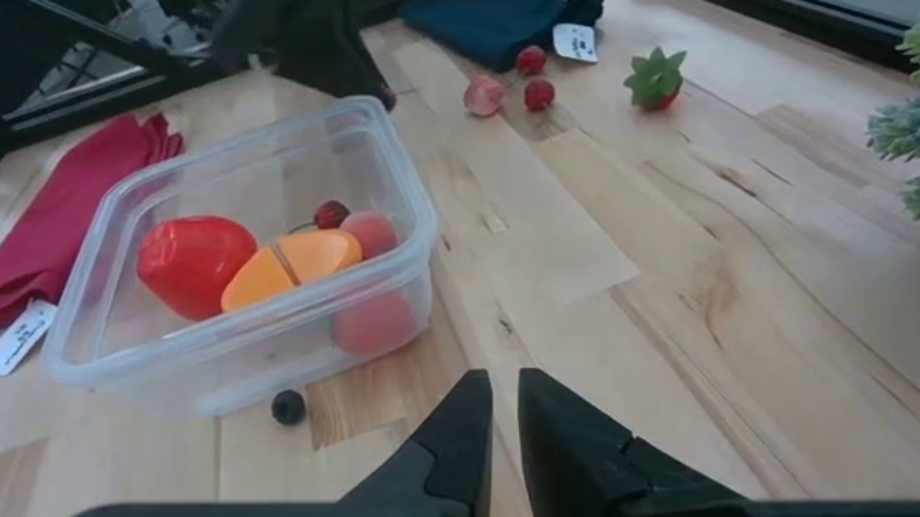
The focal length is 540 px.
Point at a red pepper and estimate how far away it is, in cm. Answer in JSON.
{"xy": [194, 251], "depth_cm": 27.9}
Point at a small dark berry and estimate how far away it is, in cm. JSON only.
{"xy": [287, 408], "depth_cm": 24.8}
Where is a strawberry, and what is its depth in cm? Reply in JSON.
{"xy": [534, 55], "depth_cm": 44.2}
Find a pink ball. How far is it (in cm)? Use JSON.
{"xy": [368, 224], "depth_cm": 30.4}
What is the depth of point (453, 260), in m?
0.31
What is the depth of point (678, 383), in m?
0.22
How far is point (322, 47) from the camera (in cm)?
34.2
